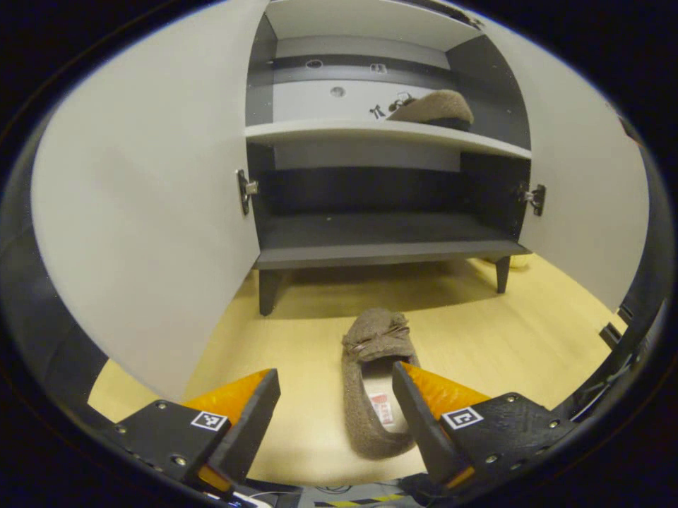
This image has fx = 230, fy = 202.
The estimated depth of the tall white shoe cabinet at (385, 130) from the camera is 10 inches.
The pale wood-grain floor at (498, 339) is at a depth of 11 inches.
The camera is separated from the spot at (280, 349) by 12 inches.
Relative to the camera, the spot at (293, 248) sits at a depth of 14 inches.
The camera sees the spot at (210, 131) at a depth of 7 inches.
